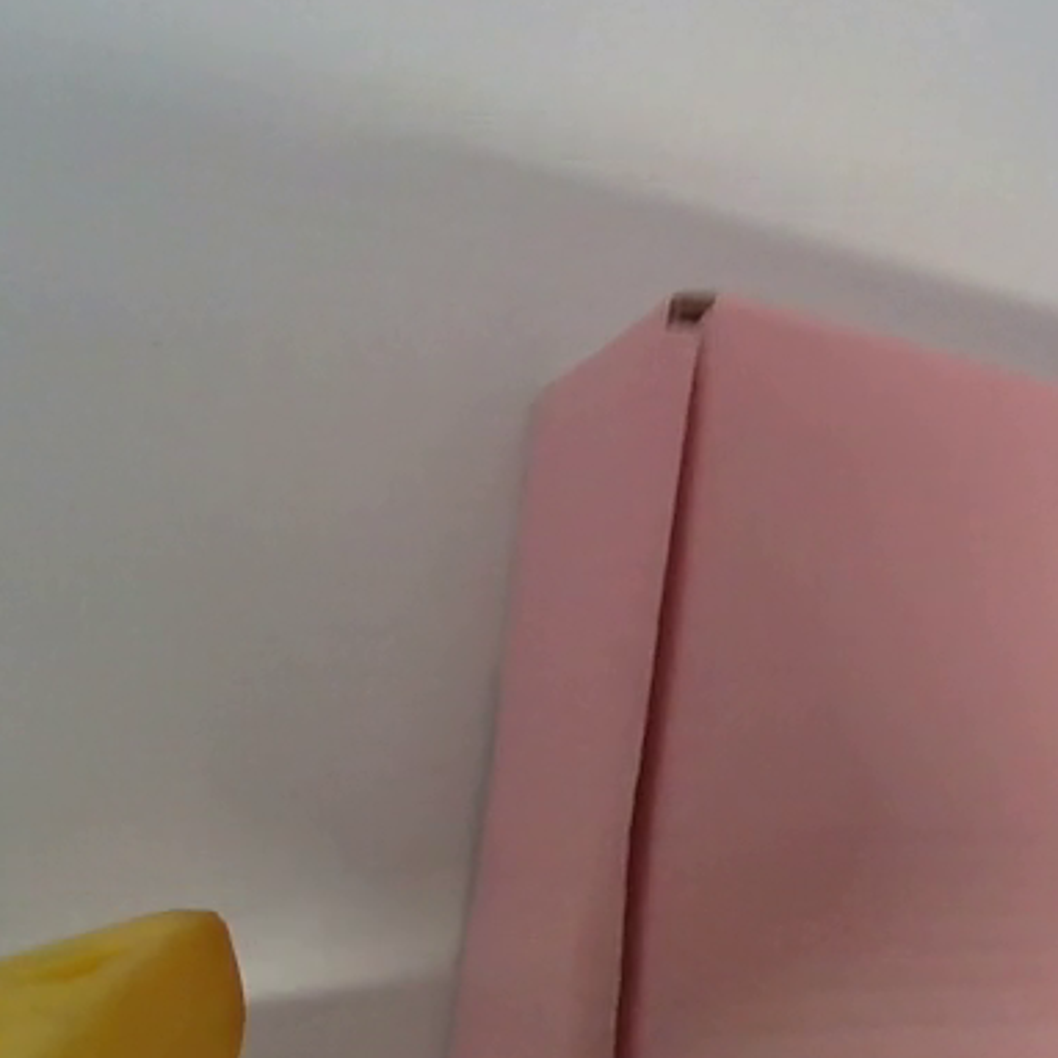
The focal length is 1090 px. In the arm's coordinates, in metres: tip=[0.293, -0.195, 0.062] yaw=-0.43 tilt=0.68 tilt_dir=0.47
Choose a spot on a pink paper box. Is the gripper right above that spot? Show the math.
Pink paper box: pixel (924, 667)
Spot straight below the gripper: (683, 945)
Offset right in the picture: about 0.026 m
Offset up in the picture: about 0.024 m
Picture right, in the arm's axes = (cos(yaw), sin(yaw)) = (cos(-0.43), sin(-0.43)) = (0.909, -0.417)
Picture up, in the arm's axes = (-sin(yaw), cos(yaw)) = (0.417, 0.909)
Move = offset right * picture right + offset up * picture up = 0.026 * (0.909, -0.417) + 0.024 * (0.417, 0.909) = (0.034, 0.011) m
Goal = tip + move = (0.293, -0.195) + (0.034, 0.011) = (0.327, -0.184) m
Length of the move = sqrt(0.034^2 + 0.011^2) = 0.036 m
Lined up (within 0.02 m)? 0.036 >= 0.02, so no
